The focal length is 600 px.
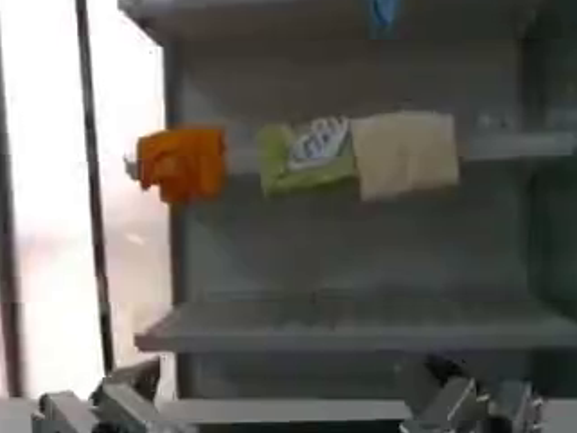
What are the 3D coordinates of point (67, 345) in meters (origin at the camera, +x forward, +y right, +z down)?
(1.934, -0.735, 0.430)

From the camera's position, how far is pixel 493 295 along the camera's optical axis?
141.0cm

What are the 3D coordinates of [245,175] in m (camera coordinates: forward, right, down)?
(1.229, -0.089, -0.084)

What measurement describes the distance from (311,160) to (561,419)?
2.325 feet

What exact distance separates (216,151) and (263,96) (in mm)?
432

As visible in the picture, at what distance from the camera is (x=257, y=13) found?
1.291m

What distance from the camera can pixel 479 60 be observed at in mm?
1513

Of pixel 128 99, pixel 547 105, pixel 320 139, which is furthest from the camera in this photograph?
pixel 128 99

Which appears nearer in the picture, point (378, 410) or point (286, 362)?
point (378, 410)

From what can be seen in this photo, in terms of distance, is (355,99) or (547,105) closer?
(547,105)

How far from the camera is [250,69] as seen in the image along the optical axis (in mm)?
1593

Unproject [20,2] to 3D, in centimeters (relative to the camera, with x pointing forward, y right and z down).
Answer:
(189.9, -85.7, -68.2)

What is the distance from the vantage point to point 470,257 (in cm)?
151.6

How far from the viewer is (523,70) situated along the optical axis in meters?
1.487

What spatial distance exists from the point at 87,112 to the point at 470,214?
3.081ft

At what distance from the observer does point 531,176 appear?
147.0 cm

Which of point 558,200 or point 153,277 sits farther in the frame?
point 153,277

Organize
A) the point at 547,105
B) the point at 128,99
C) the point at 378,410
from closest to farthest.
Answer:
the point at 378,410 < the point at 547,105 < the point at 128,99

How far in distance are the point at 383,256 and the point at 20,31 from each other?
135.6 centimetres

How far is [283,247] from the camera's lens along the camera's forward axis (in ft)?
5.164

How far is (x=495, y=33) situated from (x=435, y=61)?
0.499ft

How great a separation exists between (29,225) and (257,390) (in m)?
0.959

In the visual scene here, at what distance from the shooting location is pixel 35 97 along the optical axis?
1.909 m
